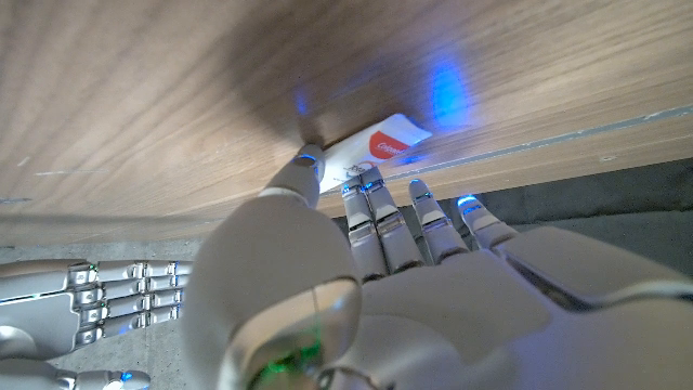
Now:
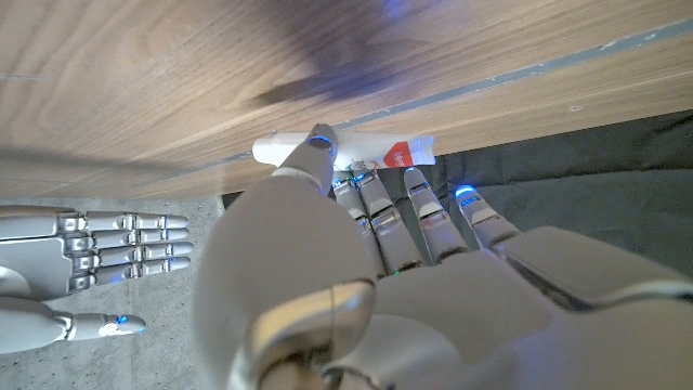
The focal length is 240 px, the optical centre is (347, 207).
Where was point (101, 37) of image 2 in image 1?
[163, 142]
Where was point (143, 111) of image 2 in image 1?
[185, 185]
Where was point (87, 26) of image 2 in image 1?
[153, 137]
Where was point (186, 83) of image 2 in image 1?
[230, 166]
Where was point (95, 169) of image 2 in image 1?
[127, 223]
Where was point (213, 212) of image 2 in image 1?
hidden
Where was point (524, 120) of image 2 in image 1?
[553, 169]
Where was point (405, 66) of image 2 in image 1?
[443, 142]
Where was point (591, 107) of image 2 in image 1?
[624, 157]
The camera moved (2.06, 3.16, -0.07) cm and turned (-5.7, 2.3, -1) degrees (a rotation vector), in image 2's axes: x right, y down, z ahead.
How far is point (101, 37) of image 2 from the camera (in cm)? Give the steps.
In image 1: (163, 142)
Lens distortion: small, but non-square pixels can throw off triangulation
Depth: about 11.6 cm
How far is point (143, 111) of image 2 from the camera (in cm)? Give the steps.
In image 1: (185, 185)
Lens distortion: small, but non-square pixels can throw off triangulation
Depth: about 18.9 cm
